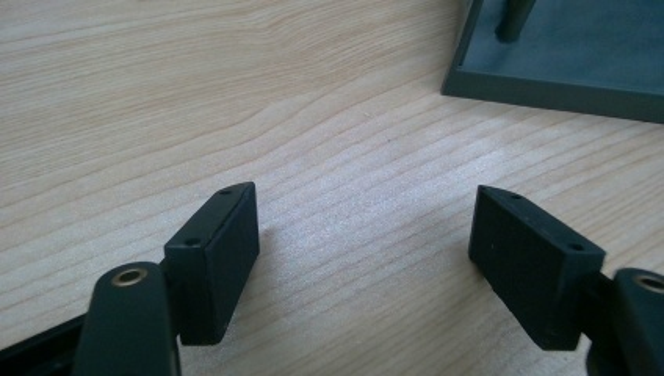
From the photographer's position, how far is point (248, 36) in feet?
0.52

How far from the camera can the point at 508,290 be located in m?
0.08

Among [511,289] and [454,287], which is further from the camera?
[454,287]

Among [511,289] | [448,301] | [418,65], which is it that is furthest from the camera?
[418,65]

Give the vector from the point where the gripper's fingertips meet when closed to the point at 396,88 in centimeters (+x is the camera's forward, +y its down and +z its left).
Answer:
(3.0, -4.9, -1.8)

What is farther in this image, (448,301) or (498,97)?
(498,97)

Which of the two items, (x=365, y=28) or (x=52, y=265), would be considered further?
(x=365, y=28)

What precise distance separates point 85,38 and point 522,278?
7.78 inches

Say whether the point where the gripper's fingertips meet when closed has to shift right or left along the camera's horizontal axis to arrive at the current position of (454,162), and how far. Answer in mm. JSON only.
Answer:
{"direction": "right", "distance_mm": 36}

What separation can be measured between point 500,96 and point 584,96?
3.0 cm

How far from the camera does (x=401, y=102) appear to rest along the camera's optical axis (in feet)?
0.46

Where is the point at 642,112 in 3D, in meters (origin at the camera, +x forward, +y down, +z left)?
(0.131, -0.030, -0.120)

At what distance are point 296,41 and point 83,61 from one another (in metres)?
0.10

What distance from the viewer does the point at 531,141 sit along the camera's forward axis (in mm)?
131

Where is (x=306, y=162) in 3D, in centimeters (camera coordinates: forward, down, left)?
(12.5, -1.0, 1.0)

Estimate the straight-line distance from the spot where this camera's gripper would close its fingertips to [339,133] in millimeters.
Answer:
34

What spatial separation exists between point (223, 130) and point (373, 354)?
95 mm

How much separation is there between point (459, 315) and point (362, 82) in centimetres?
9.7

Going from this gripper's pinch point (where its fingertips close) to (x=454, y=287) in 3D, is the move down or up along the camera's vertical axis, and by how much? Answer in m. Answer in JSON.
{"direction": "down", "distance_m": 0.023}

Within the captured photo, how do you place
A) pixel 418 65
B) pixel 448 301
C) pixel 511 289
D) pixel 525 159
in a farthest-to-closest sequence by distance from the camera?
pixel 418 65
pixel 525 159
pixel 448 301
pixel 511 289

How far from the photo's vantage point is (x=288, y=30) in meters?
0.16

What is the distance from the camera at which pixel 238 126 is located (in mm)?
133

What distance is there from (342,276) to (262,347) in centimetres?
3.1

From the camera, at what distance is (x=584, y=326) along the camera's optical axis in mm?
63

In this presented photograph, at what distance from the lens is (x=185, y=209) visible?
116mm

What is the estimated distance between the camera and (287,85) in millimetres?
143

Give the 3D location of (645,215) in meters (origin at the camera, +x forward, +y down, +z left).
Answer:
(0.117, 0.009, -0.109)
